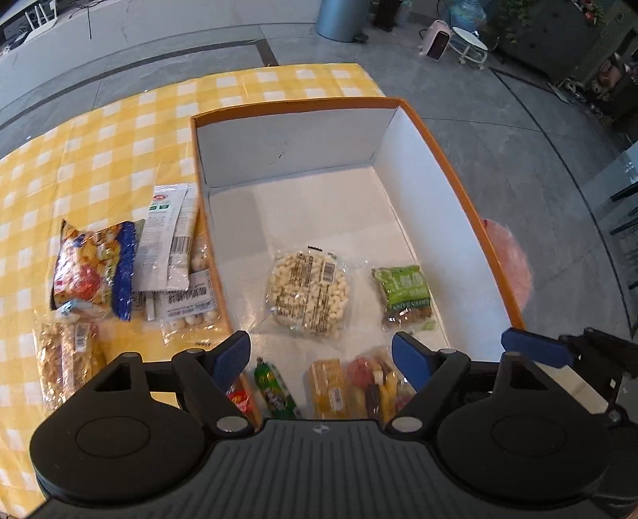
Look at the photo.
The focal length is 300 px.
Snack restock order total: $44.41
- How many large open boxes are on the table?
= There is one large open box.
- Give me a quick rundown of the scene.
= A large open box with a white interior sits on a covered table, with several packaged food items inside it and more packets lying to its left. Black gripper hardware with blue parts fills the bottom of the view. Behind the table is a grey tiled floor with a few household items on it.
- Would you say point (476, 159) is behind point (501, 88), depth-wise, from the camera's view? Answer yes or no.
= no
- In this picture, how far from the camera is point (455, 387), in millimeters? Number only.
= 73
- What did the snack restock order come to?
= The order came to $44.41.
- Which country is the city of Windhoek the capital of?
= Namibia
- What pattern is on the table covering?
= It has a yellow and white checked pattern.
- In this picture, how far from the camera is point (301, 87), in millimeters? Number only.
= 397
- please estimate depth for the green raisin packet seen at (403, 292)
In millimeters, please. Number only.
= 278
